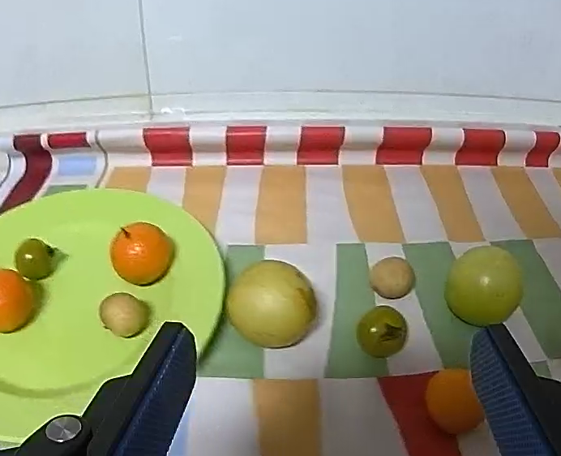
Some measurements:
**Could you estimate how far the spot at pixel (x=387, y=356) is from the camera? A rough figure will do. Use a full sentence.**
The picture puts the spot at pixel (x=387, y=356) at a depth of 28 centimeters.

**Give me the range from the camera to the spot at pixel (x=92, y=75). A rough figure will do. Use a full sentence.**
Relative to the camera, the spot at pixel (x=92, y=75) sits at a depth of 42 centimeters.

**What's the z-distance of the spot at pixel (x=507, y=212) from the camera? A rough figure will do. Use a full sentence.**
The camera's distance to the spot at pixel (x=507, y=212) comes out to 39 centimeters.

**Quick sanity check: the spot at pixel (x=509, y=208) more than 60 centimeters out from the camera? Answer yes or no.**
No.

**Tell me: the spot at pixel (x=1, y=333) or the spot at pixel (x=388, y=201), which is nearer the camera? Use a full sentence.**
Of the spot at pixel (x=1, y=333) and the spot at pixel (x=388, y=201), the one in front from the camera's view is the spot at pixel (x=1, y=333).

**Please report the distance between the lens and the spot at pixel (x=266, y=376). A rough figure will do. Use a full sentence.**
Seen from the camera, the spot at pixel (x=266, y=376) lies at a depth of 27 centimeters.

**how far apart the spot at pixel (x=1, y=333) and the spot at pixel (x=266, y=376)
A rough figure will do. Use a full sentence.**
The straight-line distance between the spot at pixel (x=1, y=333) and the spot at pixel (x=266, y=376) is 18 centimeters.

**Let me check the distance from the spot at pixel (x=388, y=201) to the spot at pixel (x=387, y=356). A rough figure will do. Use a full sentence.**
The segment joining the spot at pixel (x=388, y=201) and the spot at pixel (x=387, y=356) has a length of 16 centimeters.

